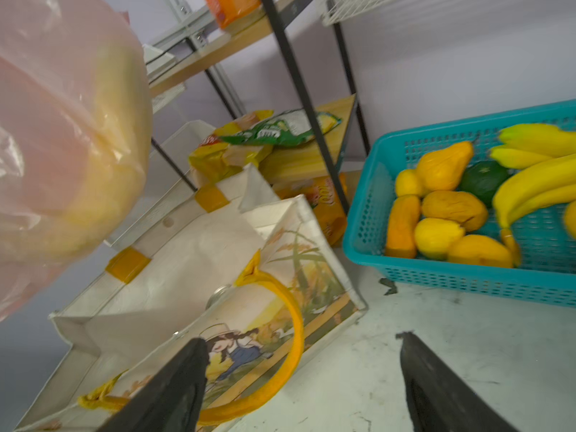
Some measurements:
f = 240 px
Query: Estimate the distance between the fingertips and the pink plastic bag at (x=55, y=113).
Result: Roughly 18.2 cm.
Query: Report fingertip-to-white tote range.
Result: It measures 32.7 cm.
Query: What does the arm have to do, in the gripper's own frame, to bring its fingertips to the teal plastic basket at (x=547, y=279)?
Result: It's 21.9 cm right, 5.9 cm down and 9.9 cm forward in the gripper's frame.
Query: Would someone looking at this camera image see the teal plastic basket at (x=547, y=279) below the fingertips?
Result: No.
